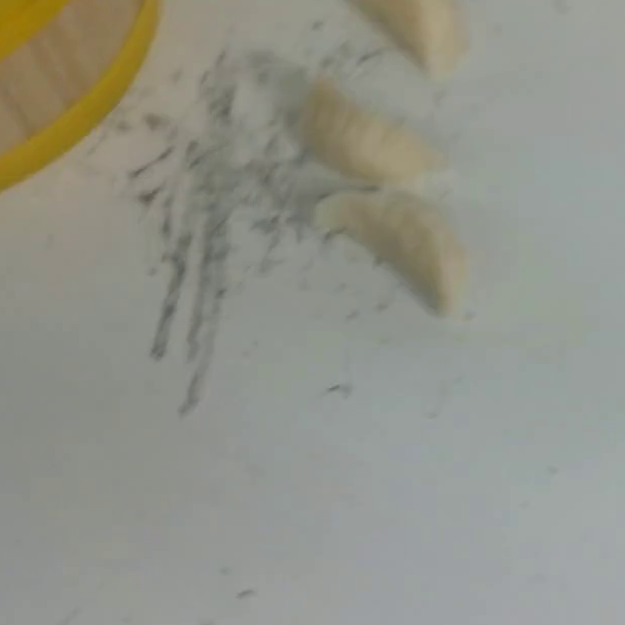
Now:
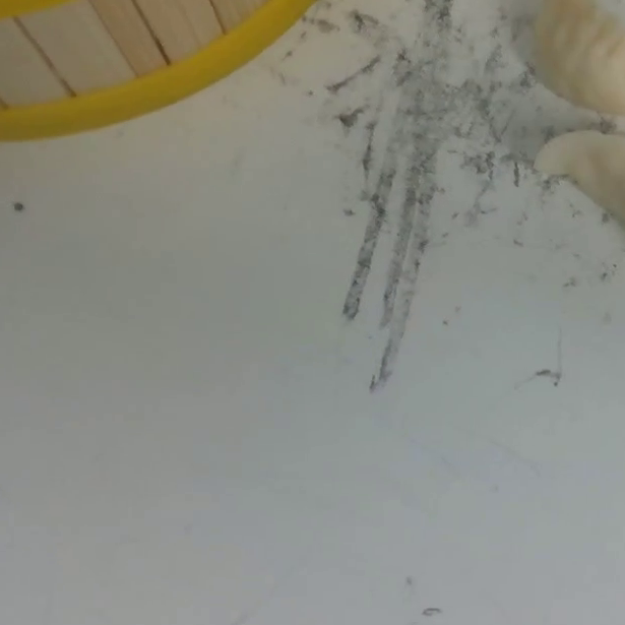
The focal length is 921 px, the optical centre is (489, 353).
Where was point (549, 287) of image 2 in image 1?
[332, 319]
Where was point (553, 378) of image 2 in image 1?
[343, 392]
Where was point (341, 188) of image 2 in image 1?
[146, 254]
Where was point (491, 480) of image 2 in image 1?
[292, 481]
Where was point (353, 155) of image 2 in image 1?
[153, 226]
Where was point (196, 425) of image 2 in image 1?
[22, 464]
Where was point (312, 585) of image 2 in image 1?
[136, 589]
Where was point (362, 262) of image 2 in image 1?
[166, 311]
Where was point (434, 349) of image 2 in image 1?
[236, 378]
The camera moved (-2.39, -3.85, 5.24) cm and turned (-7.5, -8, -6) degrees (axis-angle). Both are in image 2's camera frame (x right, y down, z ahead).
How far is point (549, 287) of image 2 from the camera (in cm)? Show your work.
In image 1: (332, 319)
Lens distortion: small
With the camera's turn undone = (332, 319) rotated by (7.5, 8, 6) degrees = (471, 189)
Disparity in y = 189 − 287 = -98 px
Pixels from centre = 189 − 353 = -164 px
Depth = (focal length × move down − pixels from centre × move ahead) / disparity = (921 × (-3.85) − (-164) × 5.24) / (-98) = (-3545.85 − (-859.36)) / (-98) = -2686.49 / (-98) = 27.4 cm
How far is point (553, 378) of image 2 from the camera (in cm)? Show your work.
In image 1: (343, 392)
Lens distortion: small
With the camera's turn undone = (343, 392) rotated by (7.5, 8, 6) degrees = (475, 263)
Disparity in y = 263 − 378 = -115 px
Pixels from centre = 263 − 353 = -90 px
Depth = (focal length × move down − pixels from centre × move ahead) / disparity = (921 × (-3.85) − (-90) × 5.24) / (-115) = (-3545.85 − (-471.6)) / (-115) = -3074.25 / (-115) = 26.7 cm
